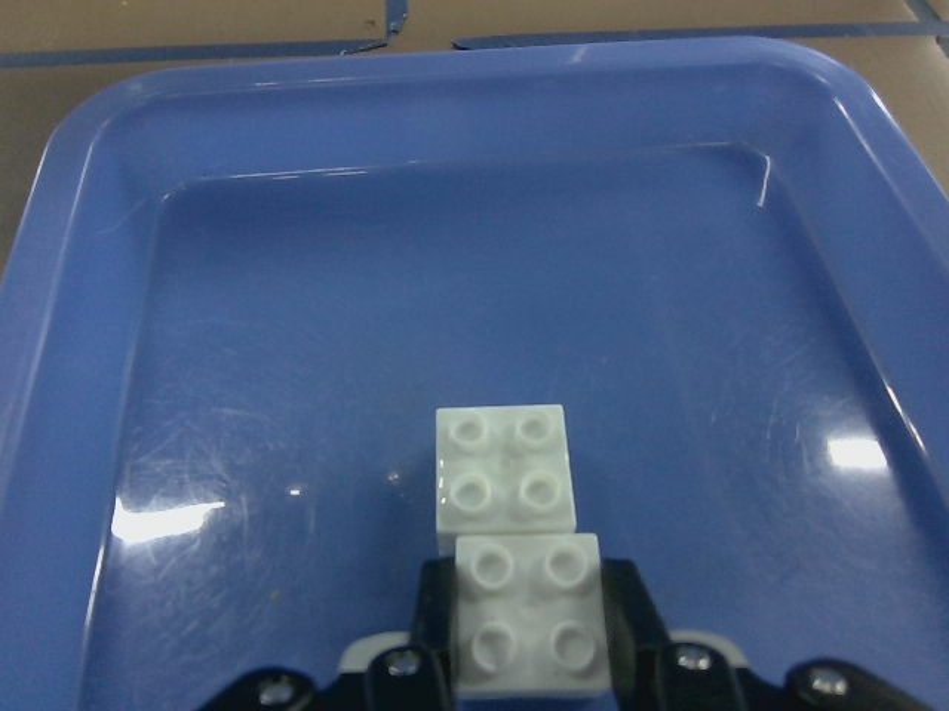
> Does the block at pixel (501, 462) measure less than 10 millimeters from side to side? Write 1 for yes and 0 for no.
0
